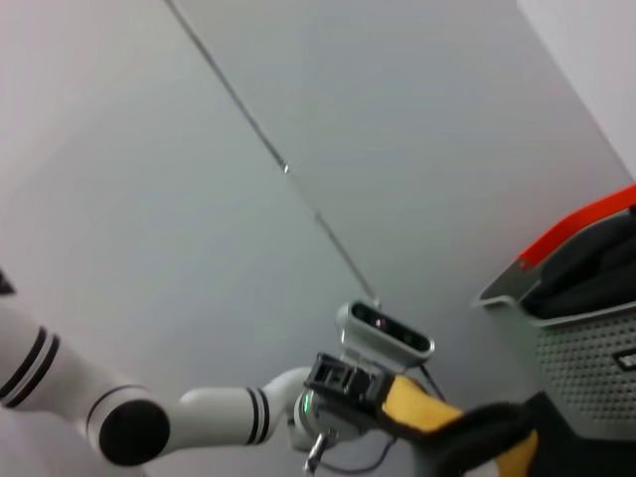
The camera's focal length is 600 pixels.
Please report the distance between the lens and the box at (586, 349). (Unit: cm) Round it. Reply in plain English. The box at (586, 349) is at a depth of 58 centimetres.
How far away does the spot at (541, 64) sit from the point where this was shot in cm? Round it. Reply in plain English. The estimated depth of the spot at (541, 64) from the camera is 84 centimetres.
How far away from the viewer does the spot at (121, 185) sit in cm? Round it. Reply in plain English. Along the camera's viewing axis, the spot at (121, 185) is 80 centimetres out.
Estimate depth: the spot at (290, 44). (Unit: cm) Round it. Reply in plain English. The camera sees the spot at (290, 44) at a depth of 81 centimetres.
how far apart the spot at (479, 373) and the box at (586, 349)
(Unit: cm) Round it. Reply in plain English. The distance separating the spot at (479, 373) and the box at (586, 349) is roughly 26 centimetres.
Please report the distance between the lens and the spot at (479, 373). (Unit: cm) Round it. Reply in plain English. The spot at (479, 373) lies at roughly 83 centimetres from the camera.
